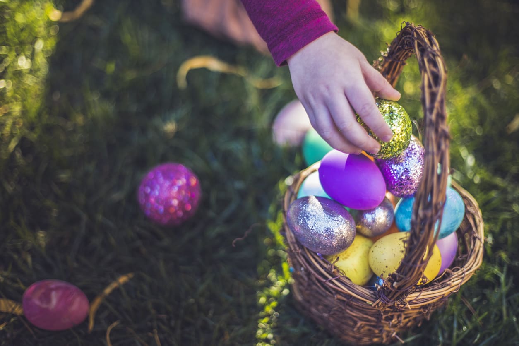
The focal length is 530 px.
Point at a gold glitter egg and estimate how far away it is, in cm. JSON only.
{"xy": [395, 126], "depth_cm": 39.6}
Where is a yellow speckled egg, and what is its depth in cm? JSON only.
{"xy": [395, 255], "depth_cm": 39.9}
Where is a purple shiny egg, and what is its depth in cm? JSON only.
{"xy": [352, 180], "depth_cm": 40.6}
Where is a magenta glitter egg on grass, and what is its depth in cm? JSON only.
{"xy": [169, 194], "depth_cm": 49.7}
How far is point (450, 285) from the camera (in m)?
0.39
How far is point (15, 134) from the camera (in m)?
0.55
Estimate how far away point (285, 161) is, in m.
0.58
